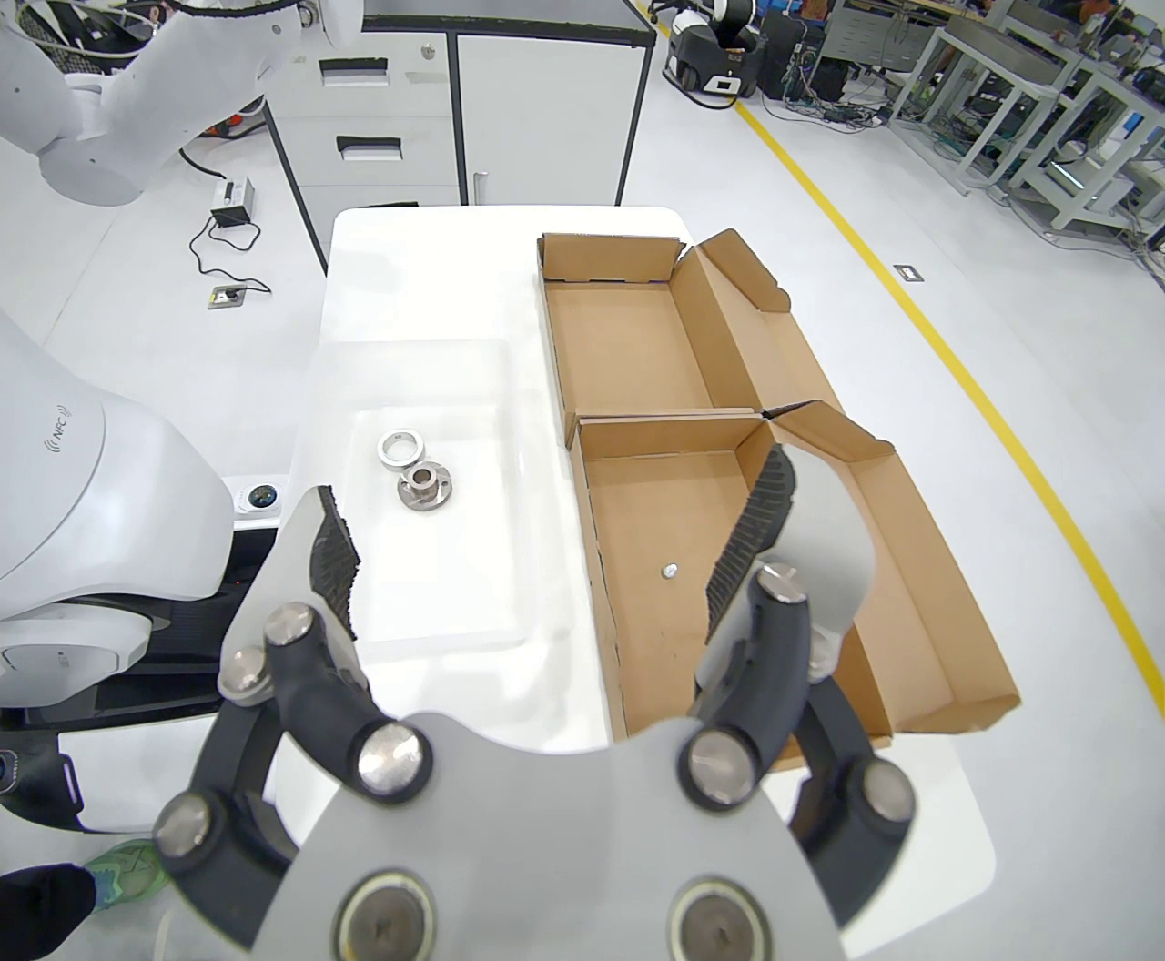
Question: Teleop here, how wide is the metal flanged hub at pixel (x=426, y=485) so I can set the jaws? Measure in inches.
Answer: ~2.0 in.

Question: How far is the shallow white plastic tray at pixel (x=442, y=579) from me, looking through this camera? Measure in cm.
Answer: ~42.4 cm.

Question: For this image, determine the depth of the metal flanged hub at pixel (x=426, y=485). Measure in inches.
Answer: ~17.5 in.

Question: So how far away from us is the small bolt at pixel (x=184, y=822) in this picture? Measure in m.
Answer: ~0.058 m.

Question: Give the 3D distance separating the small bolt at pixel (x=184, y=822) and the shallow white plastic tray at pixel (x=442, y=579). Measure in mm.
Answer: ~375 mm.

